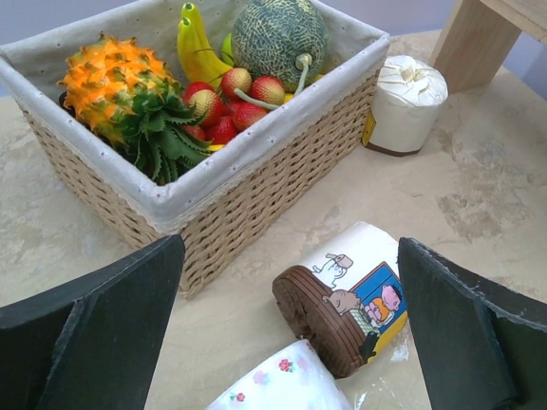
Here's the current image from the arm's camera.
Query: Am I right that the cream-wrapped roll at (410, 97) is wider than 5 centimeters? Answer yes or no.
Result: Yes.
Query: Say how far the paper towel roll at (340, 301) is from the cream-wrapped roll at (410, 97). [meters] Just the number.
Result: 0.302
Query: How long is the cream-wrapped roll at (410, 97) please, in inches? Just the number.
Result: 5.6
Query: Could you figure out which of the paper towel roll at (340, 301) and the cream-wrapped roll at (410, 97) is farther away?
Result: cream-wrapped roll
